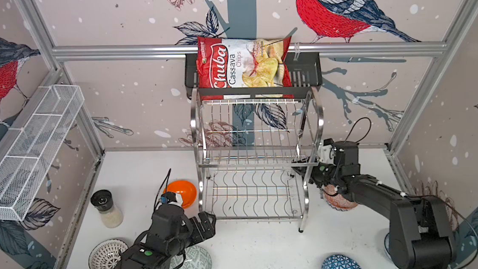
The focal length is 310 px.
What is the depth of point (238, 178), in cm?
108.0
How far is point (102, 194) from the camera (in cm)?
95.2
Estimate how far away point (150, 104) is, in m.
1.141
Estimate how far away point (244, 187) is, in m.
1.052
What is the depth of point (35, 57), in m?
0.915
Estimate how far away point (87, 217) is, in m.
1.050
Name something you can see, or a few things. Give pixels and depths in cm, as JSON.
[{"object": "salt grinder with black cap", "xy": [103, 200], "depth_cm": 94.8}, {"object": "red cassava chips bag", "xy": [223, 62], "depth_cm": 90.8}]
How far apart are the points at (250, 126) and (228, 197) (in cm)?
34.5
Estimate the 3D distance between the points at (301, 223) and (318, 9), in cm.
64.3
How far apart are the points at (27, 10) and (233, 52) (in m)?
0.578
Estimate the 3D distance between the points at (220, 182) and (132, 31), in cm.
55.1
